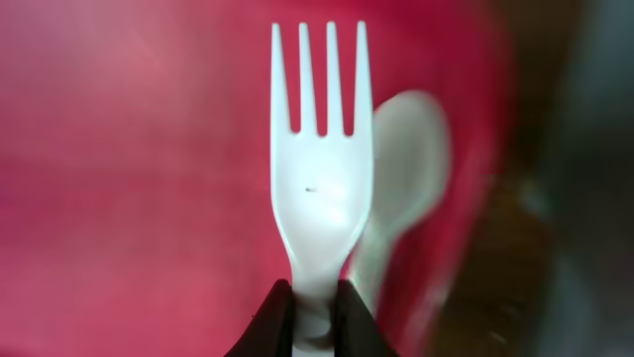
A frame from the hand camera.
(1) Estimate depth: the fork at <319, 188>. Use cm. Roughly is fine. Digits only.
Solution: 9
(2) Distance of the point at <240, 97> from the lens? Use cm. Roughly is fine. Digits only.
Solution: 12
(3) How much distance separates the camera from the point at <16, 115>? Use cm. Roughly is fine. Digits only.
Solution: 13
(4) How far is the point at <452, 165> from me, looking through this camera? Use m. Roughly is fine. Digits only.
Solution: 0.12
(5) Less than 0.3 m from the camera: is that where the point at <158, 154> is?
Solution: yes
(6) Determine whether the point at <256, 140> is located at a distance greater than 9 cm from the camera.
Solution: yes
